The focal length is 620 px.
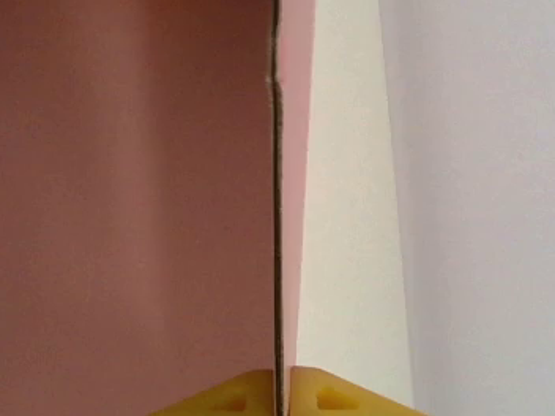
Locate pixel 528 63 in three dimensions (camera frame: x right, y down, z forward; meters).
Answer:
(0.197, -0.113, 0.475)

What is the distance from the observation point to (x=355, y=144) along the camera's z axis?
0.421 metres

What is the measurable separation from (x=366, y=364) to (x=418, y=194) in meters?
0.178

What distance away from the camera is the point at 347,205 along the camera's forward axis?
1.325 feet

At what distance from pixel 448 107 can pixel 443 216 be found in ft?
0.312

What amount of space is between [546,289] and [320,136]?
26.5 centimetres

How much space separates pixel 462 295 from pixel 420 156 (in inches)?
5.03

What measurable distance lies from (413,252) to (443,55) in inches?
6.95

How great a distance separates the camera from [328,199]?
14.84 inches

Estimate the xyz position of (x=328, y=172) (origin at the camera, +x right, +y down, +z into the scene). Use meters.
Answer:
(0.031, -0.022, 0.378)

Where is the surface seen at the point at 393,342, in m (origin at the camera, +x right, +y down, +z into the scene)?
(0.090, 0.104, 0.486)

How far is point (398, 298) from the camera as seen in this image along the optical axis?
496mm

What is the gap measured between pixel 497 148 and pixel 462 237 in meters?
0.083

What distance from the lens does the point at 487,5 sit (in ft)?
1.570

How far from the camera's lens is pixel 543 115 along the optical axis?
1.573 feet

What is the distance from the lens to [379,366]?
1.491ft

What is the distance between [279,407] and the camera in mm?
77

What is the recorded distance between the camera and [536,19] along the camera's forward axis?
1.524 ft
